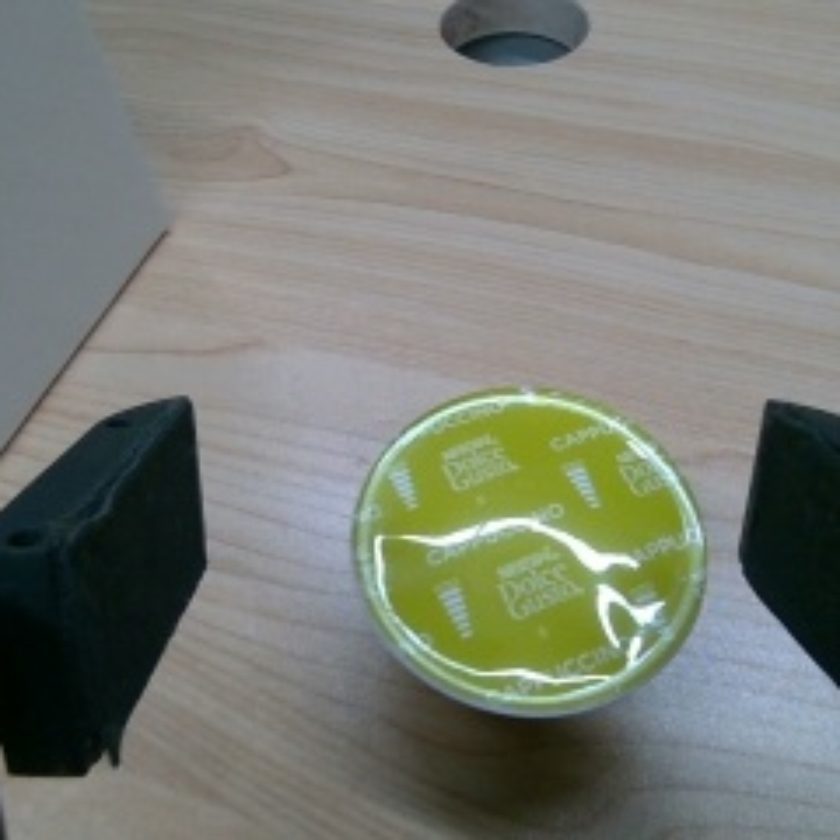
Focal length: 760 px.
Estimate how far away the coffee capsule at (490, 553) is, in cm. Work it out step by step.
Actual size ≈ 5.1 cm
Edges: (355, 553), (705, 553)
Size in the image = 705 - 355 = 350 px
Depth = focal length × actual size / size in the image = 760 × 5.1 / 350 = 11.1 cm
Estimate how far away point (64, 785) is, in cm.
13.2
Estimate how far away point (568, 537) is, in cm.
11.4
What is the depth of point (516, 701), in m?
0.103
